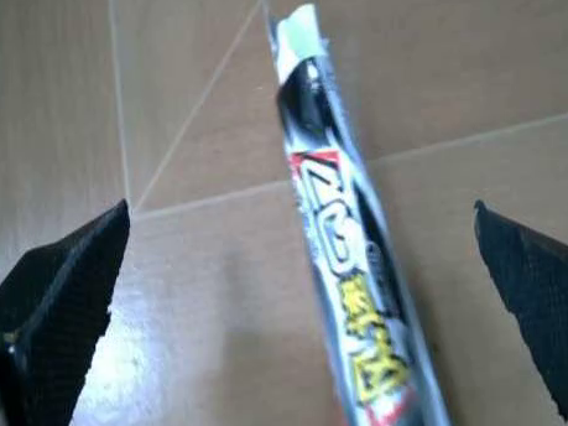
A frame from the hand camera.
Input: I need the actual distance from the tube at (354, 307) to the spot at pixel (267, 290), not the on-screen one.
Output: ~5.2 centimetres
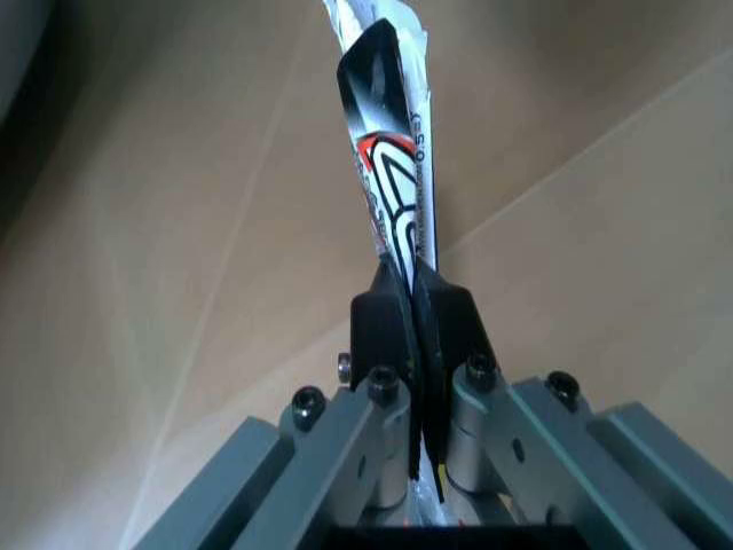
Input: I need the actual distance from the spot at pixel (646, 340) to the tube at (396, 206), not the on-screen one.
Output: ~21.3 centimetres
